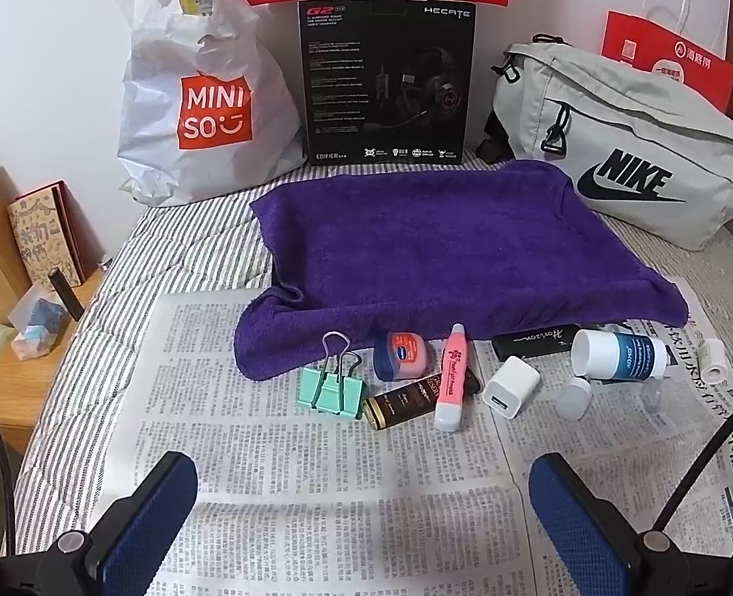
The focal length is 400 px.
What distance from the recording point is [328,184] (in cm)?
41.8

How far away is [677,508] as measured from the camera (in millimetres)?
180

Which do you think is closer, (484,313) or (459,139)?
(484,313)

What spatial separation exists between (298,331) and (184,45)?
1.001 feet

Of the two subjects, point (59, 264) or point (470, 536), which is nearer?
point (470, 536)

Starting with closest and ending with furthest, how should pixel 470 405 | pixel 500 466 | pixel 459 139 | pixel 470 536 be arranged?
pixel 470 536, pixel 500 466, pixel 470 405, pixel 459 139

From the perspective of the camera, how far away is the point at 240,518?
196 mm

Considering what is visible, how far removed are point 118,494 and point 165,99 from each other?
0.408 meters

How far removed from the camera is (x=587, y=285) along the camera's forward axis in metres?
0.291

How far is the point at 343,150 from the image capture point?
51.6cm

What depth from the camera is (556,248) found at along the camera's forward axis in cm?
38.1

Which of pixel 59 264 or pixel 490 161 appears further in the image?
pixel 59 264

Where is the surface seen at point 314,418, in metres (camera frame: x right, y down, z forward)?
(-0.035, 0.079, 0.254)

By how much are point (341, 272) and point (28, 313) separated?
0.592 m

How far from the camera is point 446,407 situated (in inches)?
9.08

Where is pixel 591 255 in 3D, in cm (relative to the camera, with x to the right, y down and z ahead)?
(23.2, -4.9, 36.8)

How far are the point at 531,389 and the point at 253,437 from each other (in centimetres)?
18.5

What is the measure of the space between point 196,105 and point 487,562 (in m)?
0.486

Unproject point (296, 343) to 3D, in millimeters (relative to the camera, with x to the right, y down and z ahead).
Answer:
(-49, 31, 275)

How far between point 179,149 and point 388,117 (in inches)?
10.30

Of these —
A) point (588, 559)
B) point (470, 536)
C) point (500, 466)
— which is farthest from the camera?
point (500, 466)

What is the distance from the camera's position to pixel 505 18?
0.452m

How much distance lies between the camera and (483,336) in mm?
295
